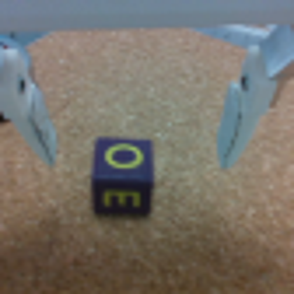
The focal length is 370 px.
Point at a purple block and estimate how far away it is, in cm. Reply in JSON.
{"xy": [124, 176], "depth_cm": 21.1}
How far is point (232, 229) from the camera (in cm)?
23.2
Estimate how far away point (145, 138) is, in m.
0.283
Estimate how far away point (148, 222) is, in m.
0.231
